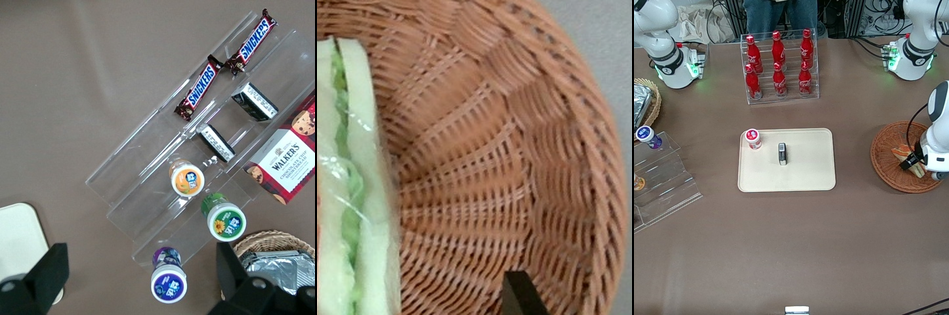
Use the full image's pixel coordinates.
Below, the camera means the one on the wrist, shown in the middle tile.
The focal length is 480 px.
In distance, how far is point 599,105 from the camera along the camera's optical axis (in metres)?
0.213

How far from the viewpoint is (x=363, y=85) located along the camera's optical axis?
212mm

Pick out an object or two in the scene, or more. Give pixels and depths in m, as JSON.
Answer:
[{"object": "basket", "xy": [545, 125], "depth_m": 0.237}]

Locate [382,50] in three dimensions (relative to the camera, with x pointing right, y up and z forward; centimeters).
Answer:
(-4.7, 5.5, 24.1)

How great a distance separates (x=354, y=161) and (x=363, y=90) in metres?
0.037

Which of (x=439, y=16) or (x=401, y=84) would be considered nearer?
(x=439, y=16)

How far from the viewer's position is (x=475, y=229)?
0.271 meters

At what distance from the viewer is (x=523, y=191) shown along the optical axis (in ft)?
0.886

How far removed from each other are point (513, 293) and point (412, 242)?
14.1 centimetres

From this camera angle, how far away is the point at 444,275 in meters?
0.280

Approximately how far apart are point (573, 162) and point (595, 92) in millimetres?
37

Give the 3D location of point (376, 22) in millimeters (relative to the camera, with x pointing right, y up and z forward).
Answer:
(-50, 68, 236)

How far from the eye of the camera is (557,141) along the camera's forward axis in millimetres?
234

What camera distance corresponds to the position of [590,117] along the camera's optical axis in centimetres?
21.5

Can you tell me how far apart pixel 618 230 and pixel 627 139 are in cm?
6.2

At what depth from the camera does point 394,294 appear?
0.184 metres

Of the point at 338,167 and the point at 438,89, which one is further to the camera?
the point at 438,89

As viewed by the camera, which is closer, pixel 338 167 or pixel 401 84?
pixel 338 167
